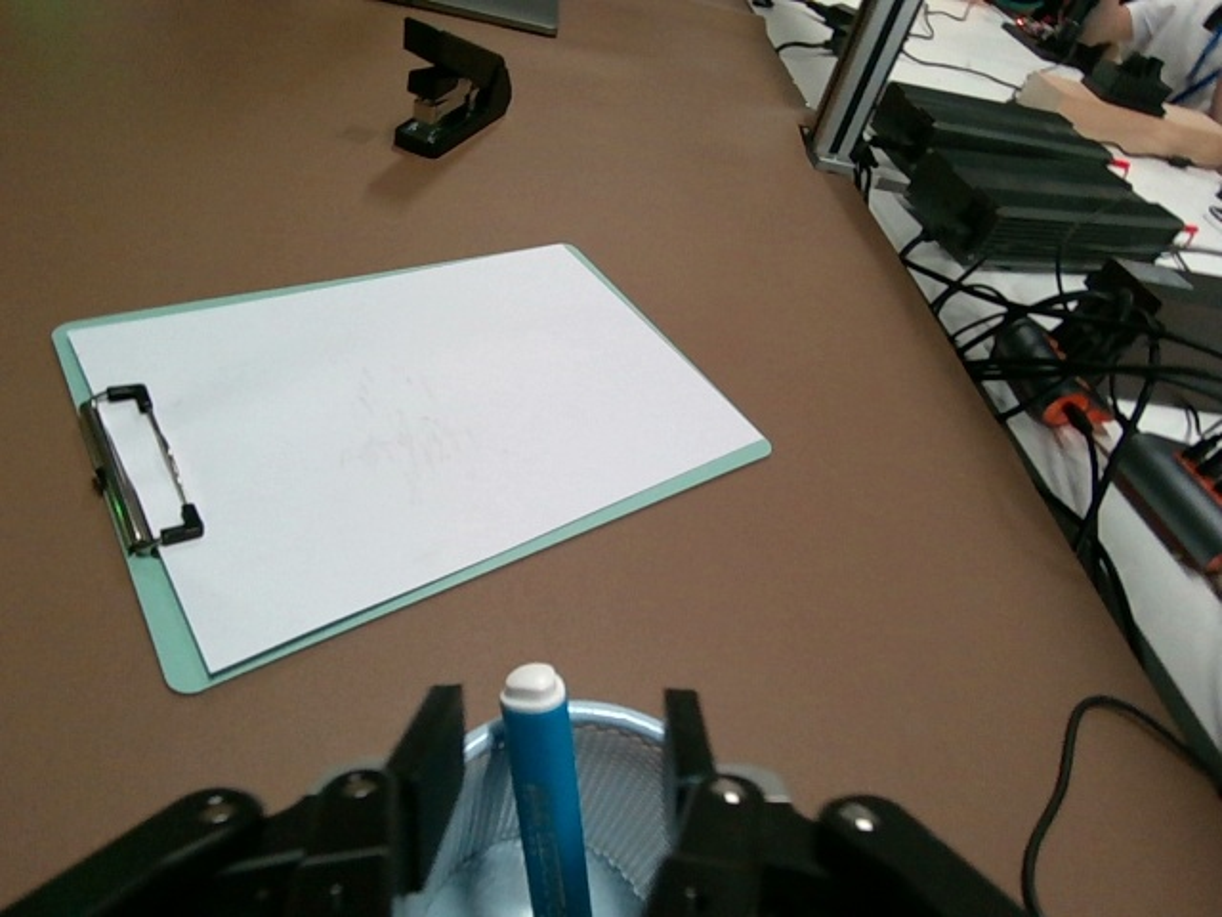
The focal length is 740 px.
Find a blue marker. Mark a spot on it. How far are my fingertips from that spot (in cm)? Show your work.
Where the fingertips would meet: at (566, 730), depth ~ 16.4 cm
Blue marker: at (543, 795), depth ~ 16.6 cm
Ahead = object depth - fingertip depth = 16.6 - 16.4 = 0.2 cm
Right of the fingertips ~ -0.6 cm
Down from the fingertips ~ 1.6 cm
Straight-line distance = sqrt(ahead**2 + right**2 + down**2) = sqrt(0.2**2 + (-0.6)**2 + 1.6**2) = 1.7 cm
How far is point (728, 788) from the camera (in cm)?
11.5
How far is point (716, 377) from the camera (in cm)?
45.9
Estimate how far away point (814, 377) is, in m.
0.484
